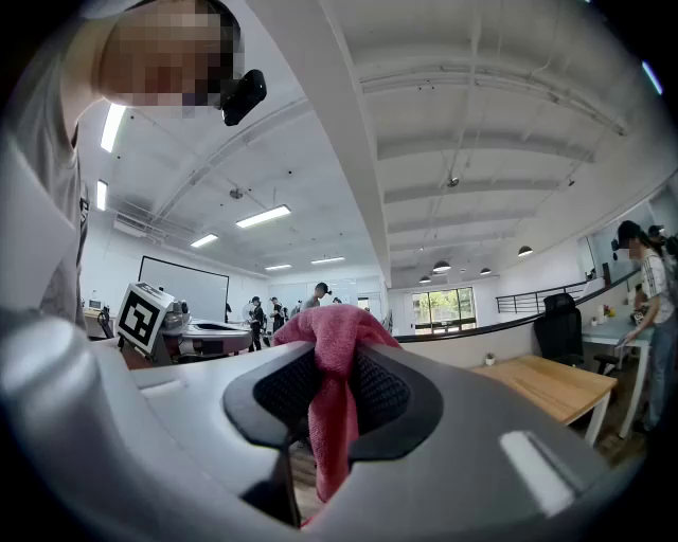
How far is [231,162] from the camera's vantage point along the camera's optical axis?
2241 mm

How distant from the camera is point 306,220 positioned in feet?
14.186

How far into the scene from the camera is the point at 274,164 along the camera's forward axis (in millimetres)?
2487

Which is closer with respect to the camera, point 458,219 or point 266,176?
point 266,176

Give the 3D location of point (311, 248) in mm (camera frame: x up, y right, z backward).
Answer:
(615, -970, -5894)

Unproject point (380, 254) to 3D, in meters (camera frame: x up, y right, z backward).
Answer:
(0.180, 0.763, -2.783)

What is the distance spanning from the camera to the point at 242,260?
211.67 inches

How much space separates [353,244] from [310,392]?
5786 millimetres

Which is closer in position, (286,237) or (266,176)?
(266,176)

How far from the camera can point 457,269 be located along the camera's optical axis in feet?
18.958

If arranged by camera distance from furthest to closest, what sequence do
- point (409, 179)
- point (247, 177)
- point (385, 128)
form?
point (409, 179), point (247, 177), point (385, 128)

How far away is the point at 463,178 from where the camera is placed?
2816 millimetres

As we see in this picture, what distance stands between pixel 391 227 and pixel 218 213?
16.073ft

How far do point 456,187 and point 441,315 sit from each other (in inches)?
192.31

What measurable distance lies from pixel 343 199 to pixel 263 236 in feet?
9.924

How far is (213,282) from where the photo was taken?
1.884 meters

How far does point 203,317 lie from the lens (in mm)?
1666
